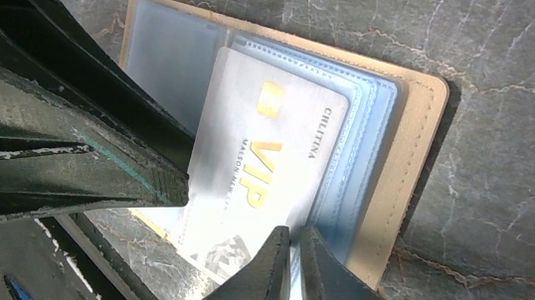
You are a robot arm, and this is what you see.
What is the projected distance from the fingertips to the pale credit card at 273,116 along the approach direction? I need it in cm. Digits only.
3.4
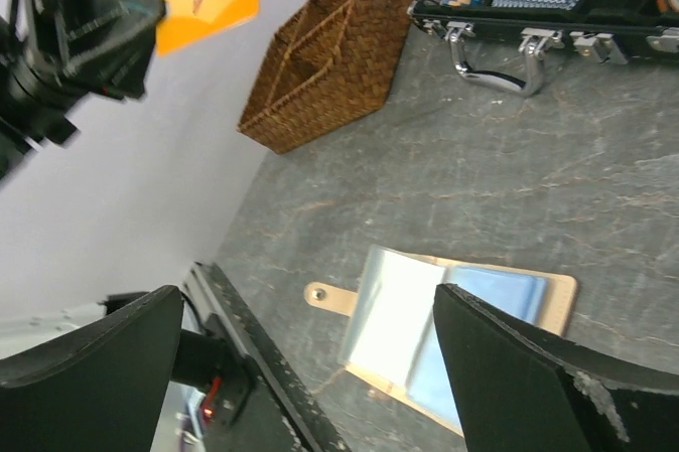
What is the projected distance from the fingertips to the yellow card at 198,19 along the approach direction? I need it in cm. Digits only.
18.4
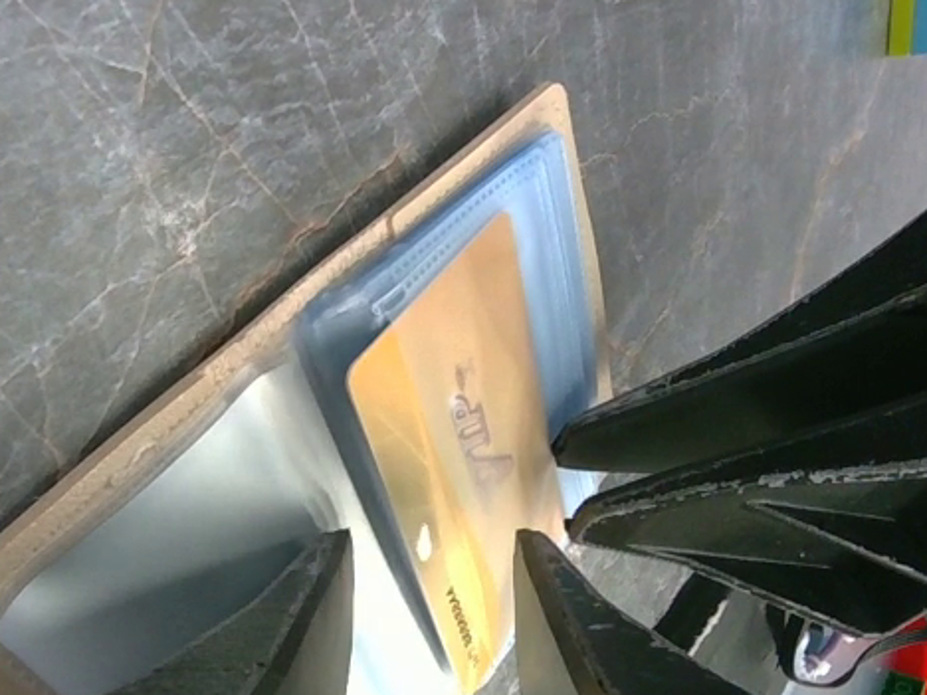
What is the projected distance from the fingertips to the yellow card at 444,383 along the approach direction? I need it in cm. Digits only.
2.7
